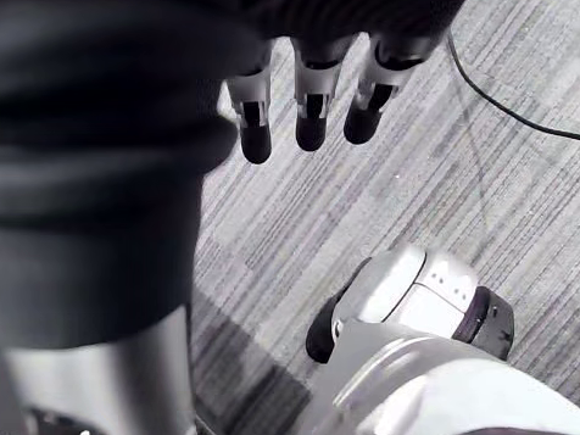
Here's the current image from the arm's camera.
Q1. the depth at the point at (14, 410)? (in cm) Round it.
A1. approx. 27 cm

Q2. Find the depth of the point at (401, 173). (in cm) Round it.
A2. approx. 57 cm

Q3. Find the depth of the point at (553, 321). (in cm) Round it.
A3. approx. 51 cm

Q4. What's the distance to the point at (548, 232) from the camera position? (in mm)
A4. approx. 521 mm

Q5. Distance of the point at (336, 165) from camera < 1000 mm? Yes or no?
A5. yes

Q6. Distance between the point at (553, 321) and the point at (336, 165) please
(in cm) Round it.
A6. approx. 37 cm

